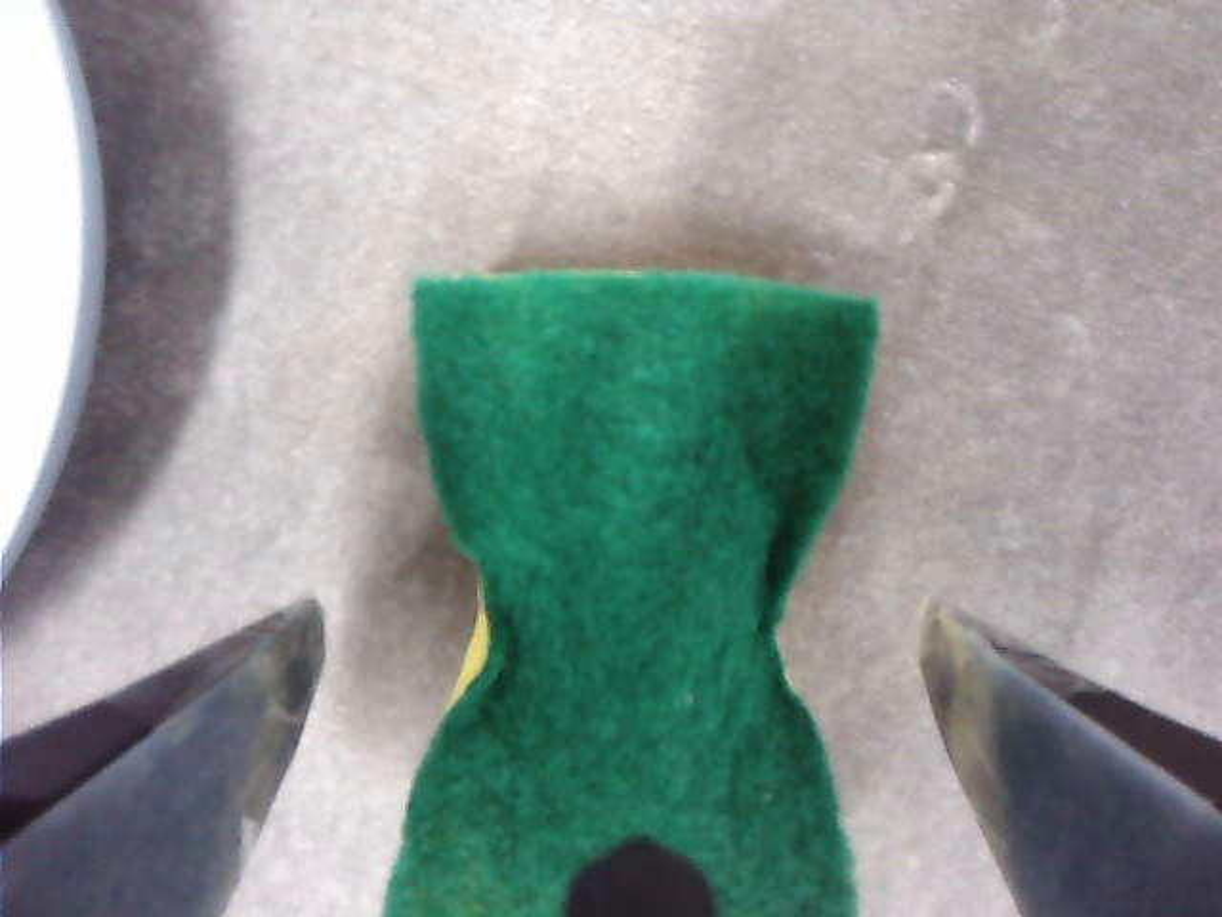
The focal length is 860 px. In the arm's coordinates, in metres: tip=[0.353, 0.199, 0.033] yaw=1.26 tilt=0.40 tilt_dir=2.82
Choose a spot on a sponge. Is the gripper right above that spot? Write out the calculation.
Sponge: pixel (638, 575)
Where the gripper would land: (625, 622)
Gap right in the image ≈ 0.001 m
Gap up in the image ≈ 0.009 m
Image right, in the arm's axes = (cos(yaw), sin(yaw)) = (cos(1.26), sin(1.26)) = (0.306, 0.952)
Image up, in the arm's axes = (-sin(yaw), cos(yaw)) = (-0.952, 0.306)
Move = gap right × image right + gap up × image up = 0.001 × (0.306, 0.952) + 0.009 × (-0.952, 0.306) = (-0.008, 0.004) m
Goal = tip + move = (0.353, 0.199) + (-0.008, 0.004) = (0.345, 0.203) m
Distance to move = √((-0.008)² + 0.004²) = 0.009 m
Lined up (within 0.02 m)? 0.009 < 0.02, so yes
